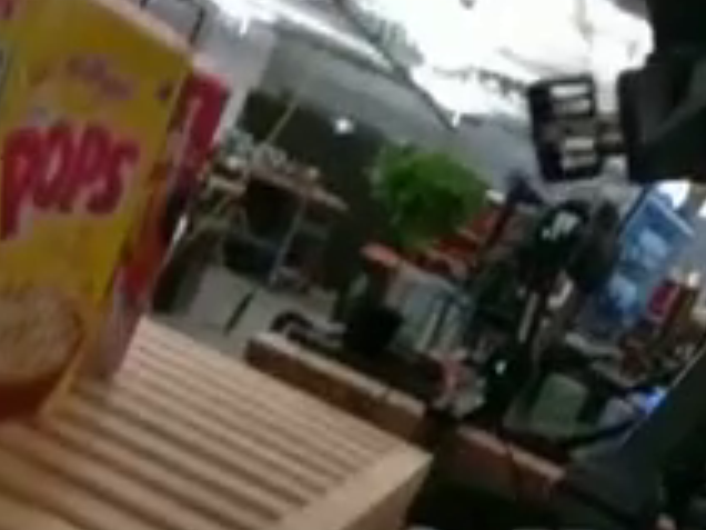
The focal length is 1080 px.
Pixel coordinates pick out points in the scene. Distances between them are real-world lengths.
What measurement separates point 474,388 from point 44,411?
1.623 m

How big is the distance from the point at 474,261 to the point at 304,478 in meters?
1.748

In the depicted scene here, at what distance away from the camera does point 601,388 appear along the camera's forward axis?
1954 mm

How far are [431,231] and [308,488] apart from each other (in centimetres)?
174.7

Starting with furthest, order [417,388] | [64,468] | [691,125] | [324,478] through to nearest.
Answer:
1. [417,388]
2. [691,125]
3. [324,478]
4. [64,468]

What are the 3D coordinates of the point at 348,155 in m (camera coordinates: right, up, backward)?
(-0.010, 0.526, -5.439)

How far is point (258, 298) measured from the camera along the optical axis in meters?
5.515

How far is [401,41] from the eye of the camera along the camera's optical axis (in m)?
5.438

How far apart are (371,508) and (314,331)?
165.2 cm

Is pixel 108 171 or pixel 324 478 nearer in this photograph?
pixel 108 171

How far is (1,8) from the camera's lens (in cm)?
28.5

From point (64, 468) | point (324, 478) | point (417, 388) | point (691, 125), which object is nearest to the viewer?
point (64, 468)

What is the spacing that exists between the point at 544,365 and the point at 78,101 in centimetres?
173.2

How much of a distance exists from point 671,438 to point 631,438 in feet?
0.097

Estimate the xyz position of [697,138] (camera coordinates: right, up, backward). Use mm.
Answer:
(170, 62, -526)

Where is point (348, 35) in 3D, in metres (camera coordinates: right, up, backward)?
(-0.007, 1.114, -5.507)

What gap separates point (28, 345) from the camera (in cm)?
33.2

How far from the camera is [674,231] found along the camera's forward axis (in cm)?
310.5

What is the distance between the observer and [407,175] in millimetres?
2157

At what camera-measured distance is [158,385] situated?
465 millimetres

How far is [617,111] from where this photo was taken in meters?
0.569

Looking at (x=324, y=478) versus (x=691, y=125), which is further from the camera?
(x=691, y=125)
